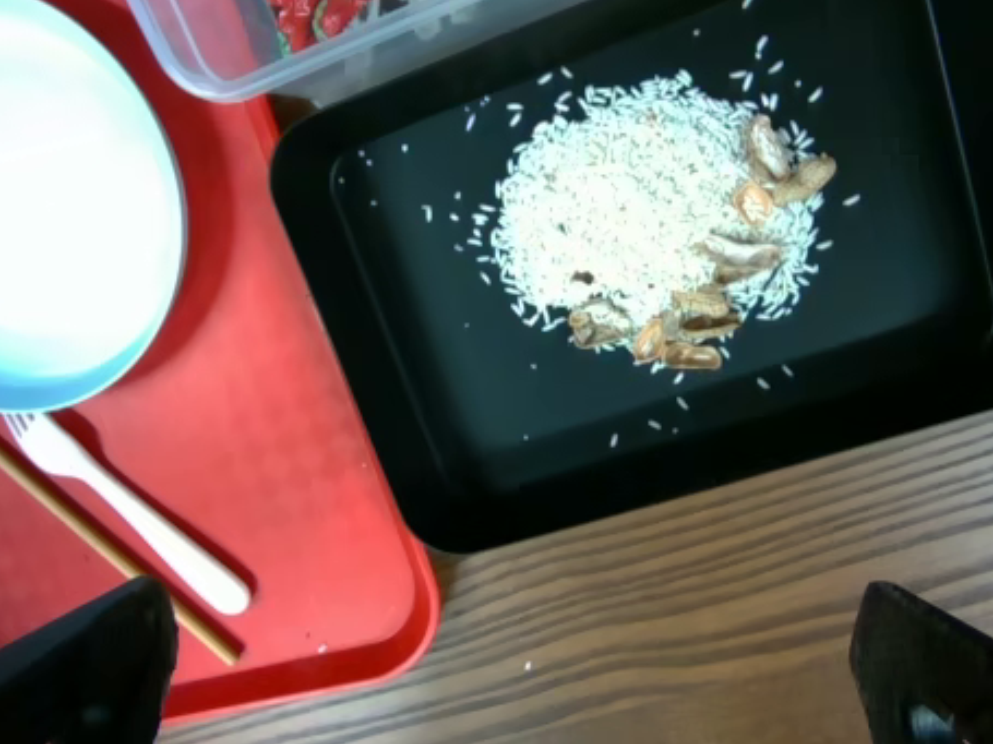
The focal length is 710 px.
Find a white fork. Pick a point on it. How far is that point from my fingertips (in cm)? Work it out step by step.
Where the fingertips would meet: at (511, 614), depth ≈ 9.5 cm
White fork: at (51, 446), depth ≈ 34.1 cm
Ahead = object depth − fingertip depth = 34.1 − 9.5 = 24.6 cm
Right of the fingertips ≈ -22.4 cm
Down from the fingertips ≈ 1.0 cm
Straight-line distance = √(ahead² + right² + down²) = √(24.6² + (-22.4)² + 1.0²) = 33.3 cm
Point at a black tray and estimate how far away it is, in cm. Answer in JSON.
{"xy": [935, 332], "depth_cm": 29.1}
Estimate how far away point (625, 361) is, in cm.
30.7
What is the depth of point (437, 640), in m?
0.35
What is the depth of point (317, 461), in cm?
33.5
